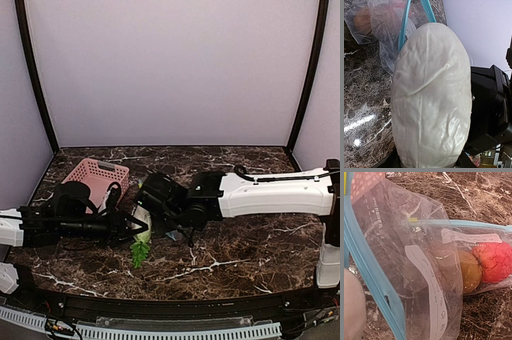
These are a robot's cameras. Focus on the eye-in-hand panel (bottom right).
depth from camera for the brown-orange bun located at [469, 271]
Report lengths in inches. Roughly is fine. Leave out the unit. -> 7
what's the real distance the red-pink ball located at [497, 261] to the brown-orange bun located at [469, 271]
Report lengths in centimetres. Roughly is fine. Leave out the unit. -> 4
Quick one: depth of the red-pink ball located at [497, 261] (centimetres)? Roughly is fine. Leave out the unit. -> 19
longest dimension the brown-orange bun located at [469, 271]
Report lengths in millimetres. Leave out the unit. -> 47
